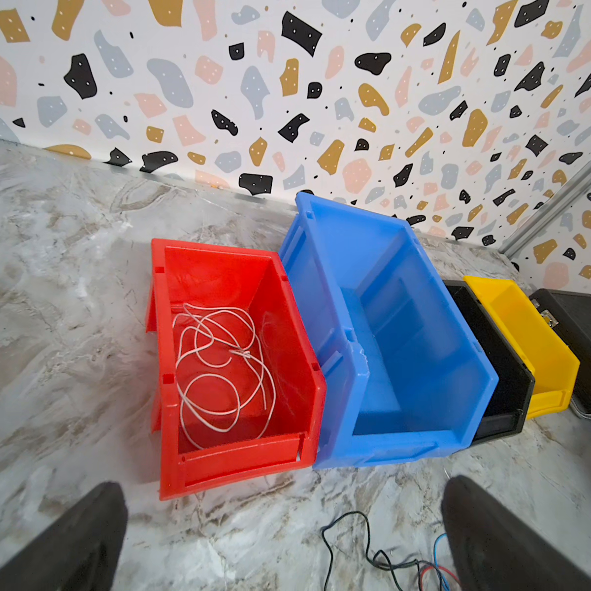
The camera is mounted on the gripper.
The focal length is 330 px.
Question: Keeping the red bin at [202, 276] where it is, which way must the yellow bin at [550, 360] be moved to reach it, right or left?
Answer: Left

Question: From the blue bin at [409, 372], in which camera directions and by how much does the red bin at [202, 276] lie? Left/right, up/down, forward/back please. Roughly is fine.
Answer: 22 centimetres left, 10 centimetres up, 5 centimetres back

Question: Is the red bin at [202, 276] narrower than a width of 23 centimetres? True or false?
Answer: True

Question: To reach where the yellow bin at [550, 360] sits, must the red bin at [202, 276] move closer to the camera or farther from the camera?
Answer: Farther

